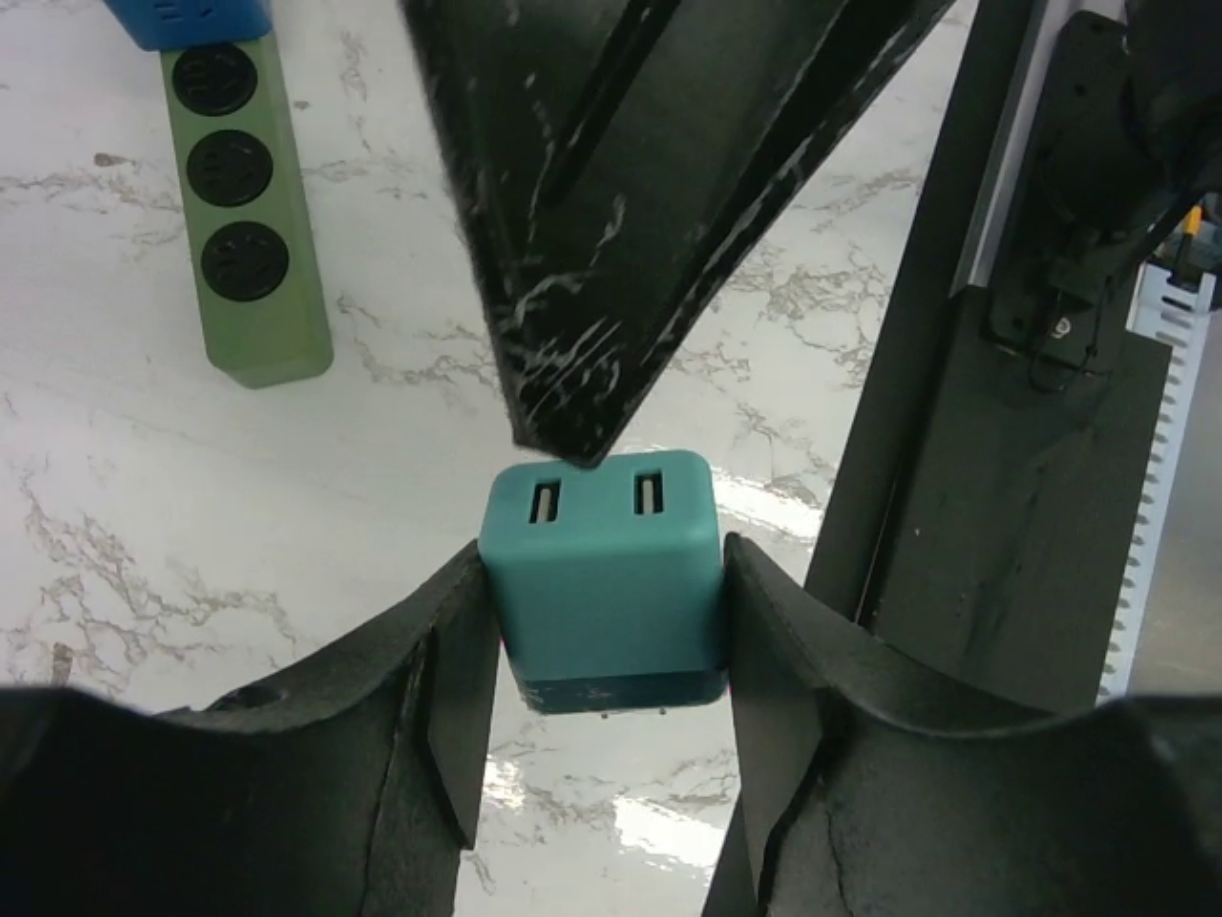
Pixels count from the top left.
> Which of the cube near (604,554) or the green power strip could the wrist camera touch with a shorter straight move?
The cube.
> If the camera's view of one object were obstructed by the other after lining them up, which would be doing the obstructing, the cube near (604,554) or the green power strip?
The cube.
> To make the centring error on the green power strip worse, should the camera be rotated left or right?
Right.
> Turn the picture a quarter turn counterclockwise: would the cube near (604,554) be above or below the green power strip?
Above.
> If you slide a card upward over the picture from the bottom, which of the cube near (604,554) or the green power strip disappears sooner?
The cube.
